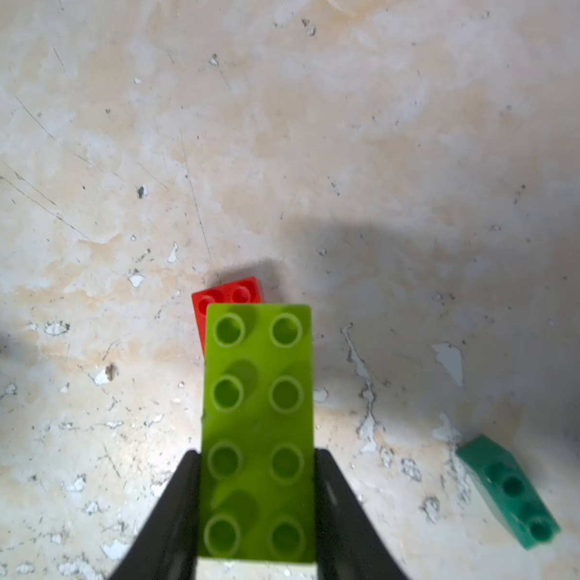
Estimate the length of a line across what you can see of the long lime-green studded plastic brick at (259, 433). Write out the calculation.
Real size ~ 2.9 cm
Edge pixels: (201, 433), (313, 434)
Size in the image = sqrt((313 - 201)**2 + (434 - 433)**2) = 112 px
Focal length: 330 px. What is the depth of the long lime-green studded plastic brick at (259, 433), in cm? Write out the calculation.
Depth = focal length * real size / size in the image = 330 * 2.9 / 112 = 8.5 cm
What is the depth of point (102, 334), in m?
0.176
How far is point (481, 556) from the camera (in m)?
0.142
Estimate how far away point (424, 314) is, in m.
0.153
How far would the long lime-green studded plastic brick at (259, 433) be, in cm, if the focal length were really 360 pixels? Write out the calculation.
Depth = focal length * real size / size in the image = 360 * 2.9 / 112 = 9.3 cm
